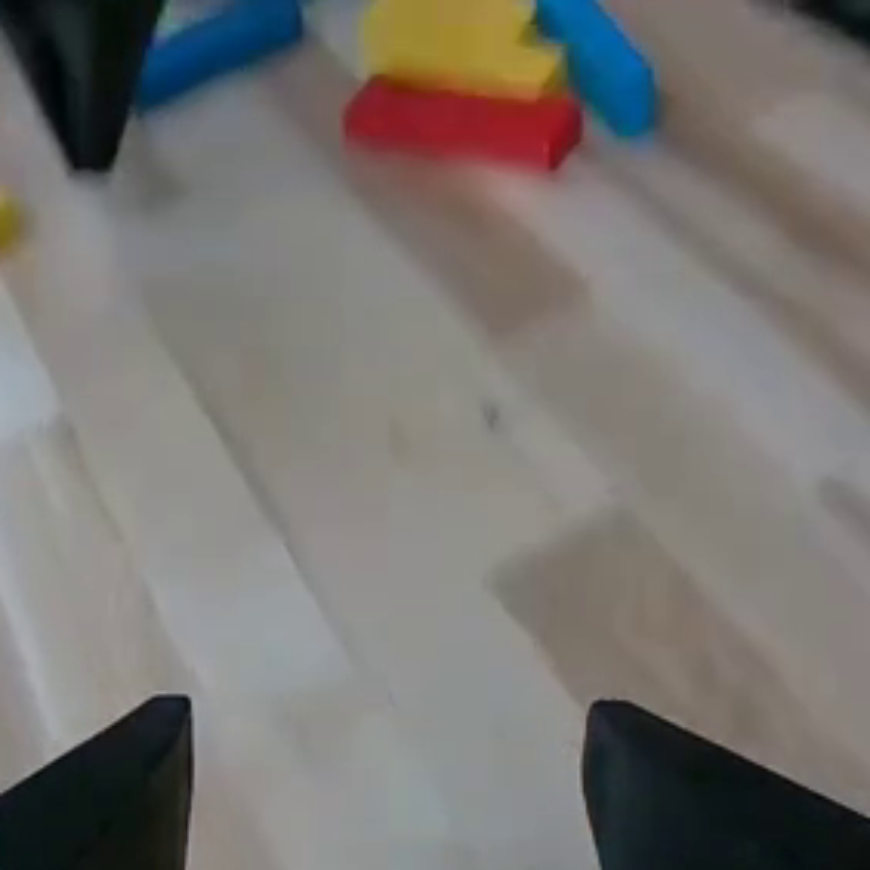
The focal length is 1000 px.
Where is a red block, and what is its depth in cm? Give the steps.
Location: (402, 118)
Edges: (347, 112), (577, 136)
Size in the image = √((577 - 347)² + (136 - 112)²) = 231 px
Actual size ≈ 9.2 cm
Distance from the camera = focal length × actual size / size in the image = 1000 × 9.2 / 231 = 39.8 cm
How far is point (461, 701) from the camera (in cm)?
26.7
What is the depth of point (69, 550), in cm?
32.8
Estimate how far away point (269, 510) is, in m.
0.317
